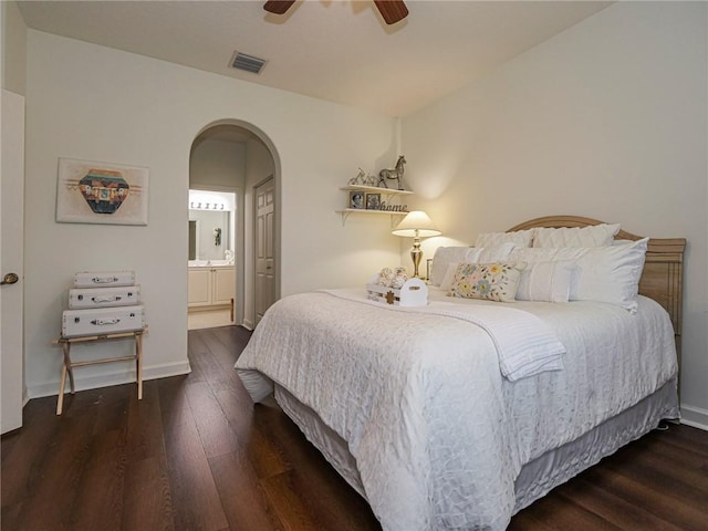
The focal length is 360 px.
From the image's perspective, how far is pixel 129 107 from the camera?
300 cm

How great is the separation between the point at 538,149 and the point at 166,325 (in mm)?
3508

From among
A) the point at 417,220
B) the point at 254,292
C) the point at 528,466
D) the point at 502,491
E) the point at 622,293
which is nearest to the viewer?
the point at 502,491

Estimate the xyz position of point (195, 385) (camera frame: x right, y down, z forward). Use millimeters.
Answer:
(-1279, 967, 2902)

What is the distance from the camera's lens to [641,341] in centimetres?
187

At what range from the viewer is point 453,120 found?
376 centimetres

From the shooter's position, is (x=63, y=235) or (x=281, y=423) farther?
(x=63, y=235)

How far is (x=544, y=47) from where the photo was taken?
2.90 m

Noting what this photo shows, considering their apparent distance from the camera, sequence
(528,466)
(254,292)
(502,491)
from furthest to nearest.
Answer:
1. (254,292)
2. (528,466)
3. (502,491)

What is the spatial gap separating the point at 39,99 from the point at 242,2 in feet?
5.63

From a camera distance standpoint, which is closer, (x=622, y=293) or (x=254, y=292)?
(x=622, y=293)

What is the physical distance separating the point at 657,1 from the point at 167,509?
387 centimetres

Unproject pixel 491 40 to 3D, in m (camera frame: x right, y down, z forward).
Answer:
(1.09, -1.78, 2.85)

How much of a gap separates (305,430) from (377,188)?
2755 mm

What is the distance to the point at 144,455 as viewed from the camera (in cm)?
187

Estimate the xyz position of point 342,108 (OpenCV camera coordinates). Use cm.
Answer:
(-13, -177, 407)

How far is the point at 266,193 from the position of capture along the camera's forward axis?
466cm

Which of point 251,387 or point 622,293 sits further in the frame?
point 251,387

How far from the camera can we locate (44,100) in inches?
107

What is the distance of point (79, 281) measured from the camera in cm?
266

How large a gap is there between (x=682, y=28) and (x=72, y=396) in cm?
478

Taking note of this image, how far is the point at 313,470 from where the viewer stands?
1.75 meters

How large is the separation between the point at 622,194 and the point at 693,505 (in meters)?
1.82
